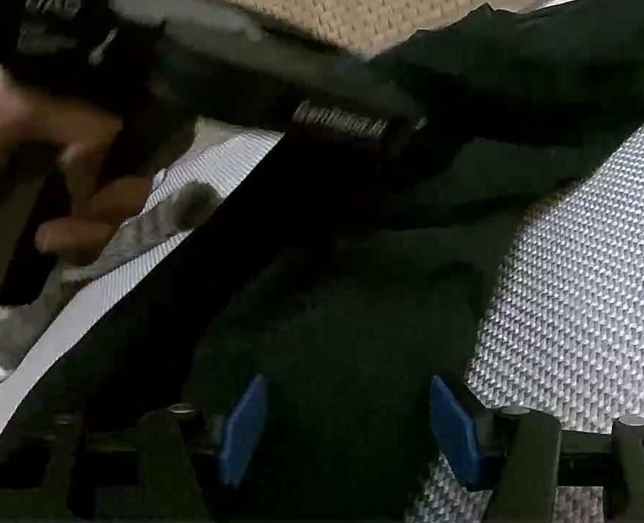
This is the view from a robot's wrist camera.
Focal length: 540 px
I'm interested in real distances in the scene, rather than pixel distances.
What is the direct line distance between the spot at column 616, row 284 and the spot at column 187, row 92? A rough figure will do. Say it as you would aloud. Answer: fifteen centimetres
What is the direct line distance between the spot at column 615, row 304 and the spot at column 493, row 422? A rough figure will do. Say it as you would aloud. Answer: nine centimetres
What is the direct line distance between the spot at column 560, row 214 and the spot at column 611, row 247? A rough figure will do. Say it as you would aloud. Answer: three centimetres
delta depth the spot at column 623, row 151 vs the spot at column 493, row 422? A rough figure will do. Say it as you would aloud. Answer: twelve centimetres
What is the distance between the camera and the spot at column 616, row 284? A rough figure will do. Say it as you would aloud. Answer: sixteen centimetres
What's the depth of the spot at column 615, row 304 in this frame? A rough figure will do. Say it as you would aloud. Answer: sixteen centimetres
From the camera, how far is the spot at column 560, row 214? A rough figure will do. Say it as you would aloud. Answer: twenty-one centimetres
